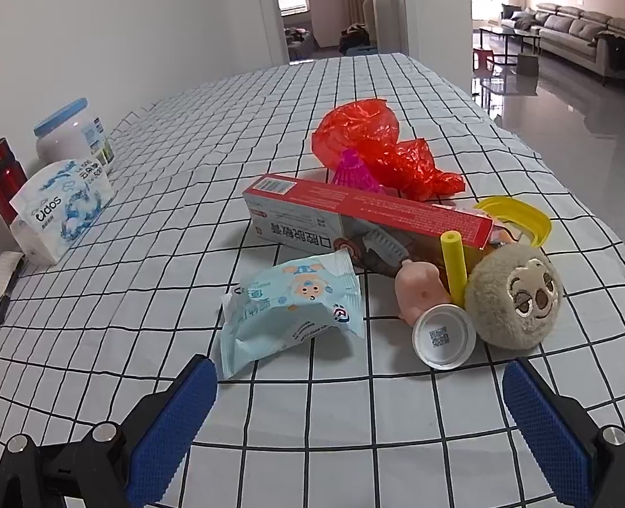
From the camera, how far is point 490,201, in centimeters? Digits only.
30.1
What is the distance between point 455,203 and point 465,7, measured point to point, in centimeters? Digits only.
214.4
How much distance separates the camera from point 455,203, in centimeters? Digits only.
33.4
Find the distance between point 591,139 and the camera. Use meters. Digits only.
1.876
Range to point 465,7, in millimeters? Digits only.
1678
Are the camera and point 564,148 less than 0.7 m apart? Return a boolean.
False
